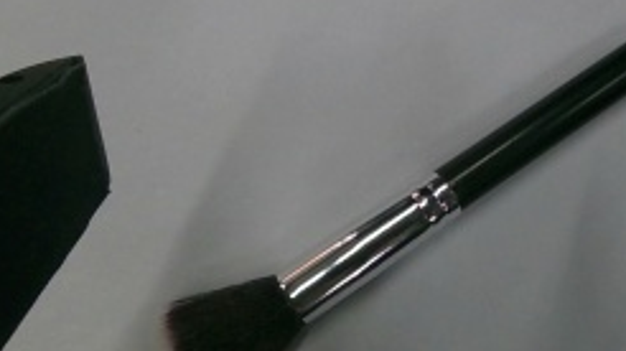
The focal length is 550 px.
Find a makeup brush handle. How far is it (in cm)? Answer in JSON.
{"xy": [502, 153], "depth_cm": 13.8}
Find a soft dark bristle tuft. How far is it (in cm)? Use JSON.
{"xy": [235, 326], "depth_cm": 12.1}
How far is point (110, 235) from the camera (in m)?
0.139
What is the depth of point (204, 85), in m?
0.146
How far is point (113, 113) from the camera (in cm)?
14.4
